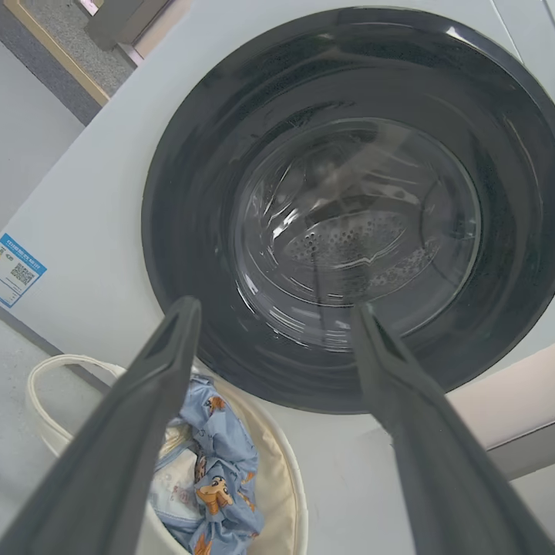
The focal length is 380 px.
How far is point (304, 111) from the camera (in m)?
0.393
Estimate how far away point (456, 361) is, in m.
0.503
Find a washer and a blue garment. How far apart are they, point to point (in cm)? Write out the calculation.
Washer: pixel (414, 156), depth ≈ 43.3 cm
Blue garment: pixel (222, 533), depth ≈ 44.9 cm
Difference in the image plane ≈ 49.9 cm
Depth difference = 44.9 − 43.3 = 1.6 cm
Straight-line distance = √(difference in the image plane² + depth difference²) = √(49.9² + 1.6²) = 49.9 cm
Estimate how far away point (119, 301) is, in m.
0.516
